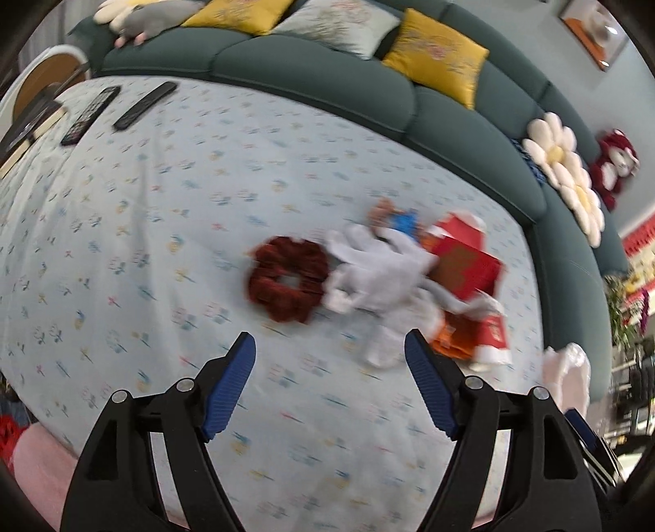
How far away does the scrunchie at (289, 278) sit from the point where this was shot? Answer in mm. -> The depth is 226mm.
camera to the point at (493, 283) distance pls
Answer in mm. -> That's 214mm.
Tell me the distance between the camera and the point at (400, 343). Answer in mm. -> Estimated at 219mm.
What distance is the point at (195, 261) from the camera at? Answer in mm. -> That's 217mm.
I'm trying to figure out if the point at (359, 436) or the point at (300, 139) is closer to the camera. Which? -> That's the point at (359, 436).
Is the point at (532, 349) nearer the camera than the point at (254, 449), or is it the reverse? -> The nearer one is the point at (254, 449).
